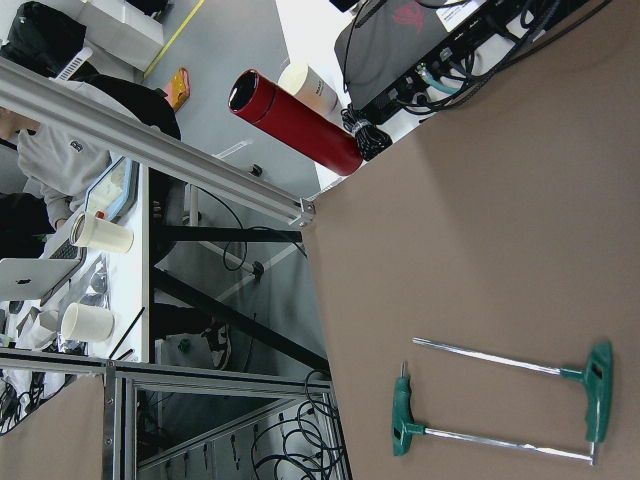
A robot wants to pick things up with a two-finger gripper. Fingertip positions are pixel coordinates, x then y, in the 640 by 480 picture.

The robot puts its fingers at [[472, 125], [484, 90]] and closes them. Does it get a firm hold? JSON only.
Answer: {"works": true}

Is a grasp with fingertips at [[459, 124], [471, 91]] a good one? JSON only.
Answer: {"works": true}

